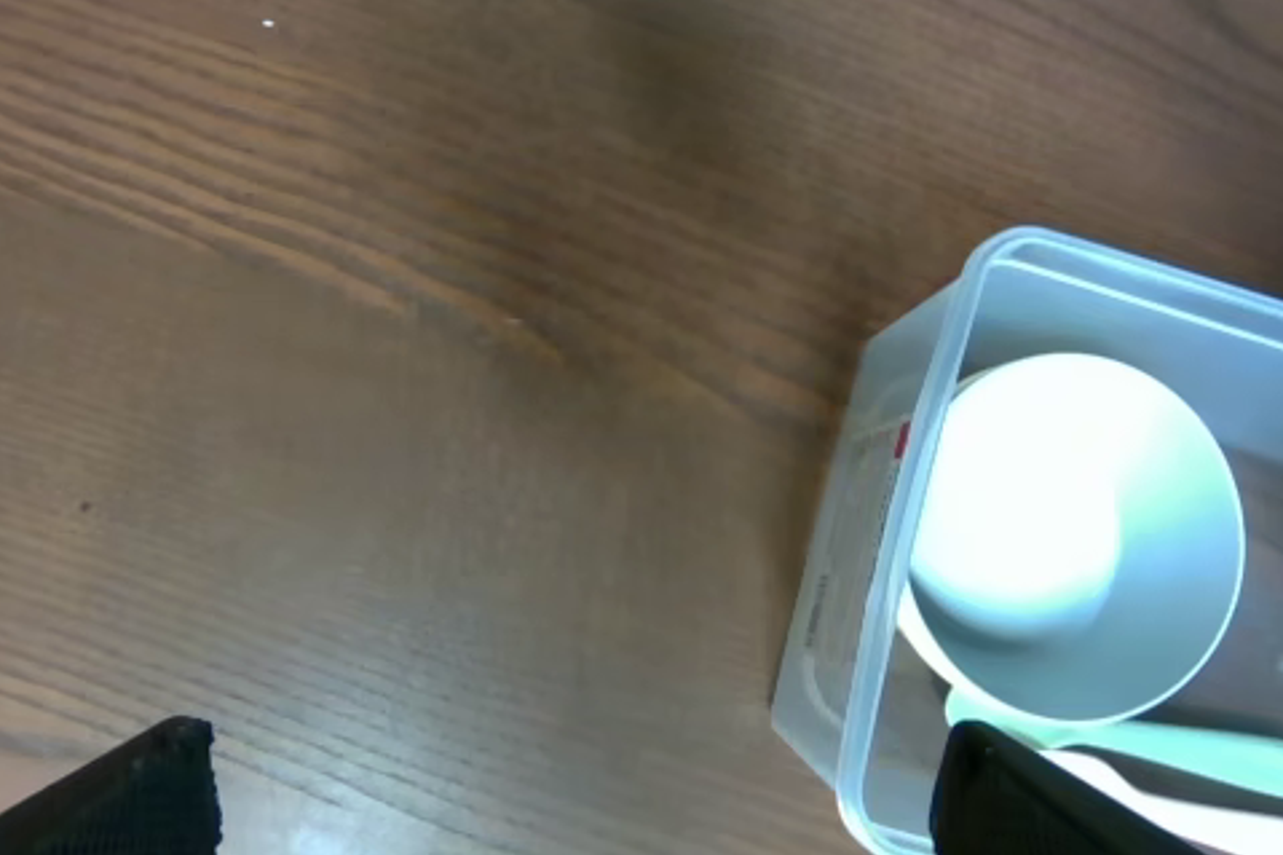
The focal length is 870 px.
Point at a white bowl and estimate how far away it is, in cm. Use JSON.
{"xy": [1083, 633], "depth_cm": 31.0}
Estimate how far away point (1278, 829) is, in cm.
34.0
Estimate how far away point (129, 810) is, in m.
0.081
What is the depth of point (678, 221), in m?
0.342
